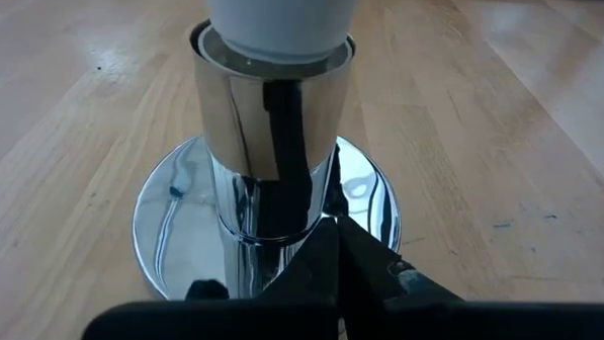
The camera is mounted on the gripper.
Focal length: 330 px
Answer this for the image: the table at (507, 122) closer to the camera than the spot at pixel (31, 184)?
No.

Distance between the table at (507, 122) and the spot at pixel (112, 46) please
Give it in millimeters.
I get 268 millimeters.

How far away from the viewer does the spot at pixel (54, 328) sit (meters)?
I'd say 0.102 meters.

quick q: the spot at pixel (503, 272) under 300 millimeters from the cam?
Yes.

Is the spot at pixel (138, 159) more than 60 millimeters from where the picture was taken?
Yes.

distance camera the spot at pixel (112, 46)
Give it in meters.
Close to 0.231 meters.

